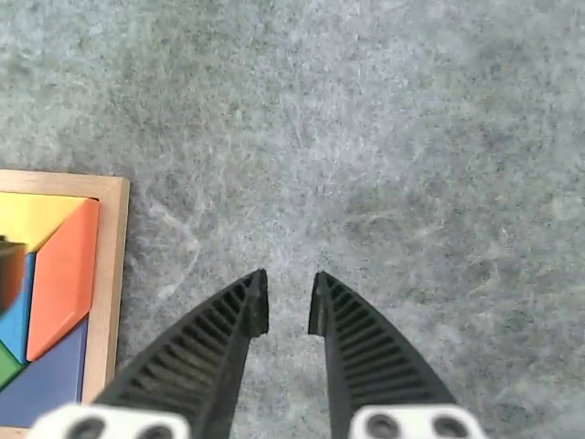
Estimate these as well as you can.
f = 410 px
Seen from the camera, of the spot at pixel (345, 382) and the spot at pixel (436, 197) the further one is the spot at pixel (436, 197).
Taking depth into account, the spot at pixel (166, 36) and the spot at pixel (178, 53) are 1 cm apart.
The spot at pixel (336, 298) appears at a camera distance of 12 cm.
The spot at pixel (378, 75) has a depth from the camera of 20 cm.
The distance between the lens and the spot at pixel (178, 53) is 20 cm.
